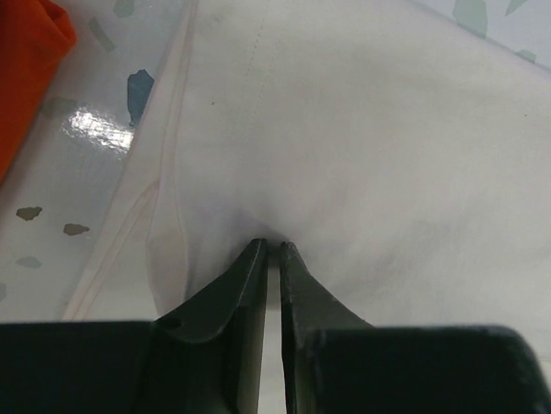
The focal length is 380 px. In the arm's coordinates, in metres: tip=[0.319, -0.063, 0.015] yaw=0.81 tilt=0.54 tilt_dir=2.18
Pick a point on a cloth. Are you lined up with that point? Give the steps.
Cloth: at (29, 35)
Where the gripper would land: (272, 241)
Offset right in the image ≈ -0.067 m
Offset up in the image ≈ 0.077 m
Image right, in the arm's axes = (cos(yaw), sin(yaw)) = (cos(0.81), sin(0.81)) = (0.689, 0.724)
Image up, in the arm's axes = (-sin(yaw), cos(yaw)) = (-0.724, 0.689)
Move = offset right · image right + offset up · image up = -0.067 · (0.689, 0.724) + 0.077 · (-0.724, 0.689) = (-0.102, 0.005) m
Target = tip + move = (0.319, -0.063) + (-0.102, 0.005) = (0.217, -0.058) m
Distance to move = √((-0.102)² + 0.005²) = 0.102 m
Lined up (within 0.02 m)? 0.102 ≥ 0.02, so no
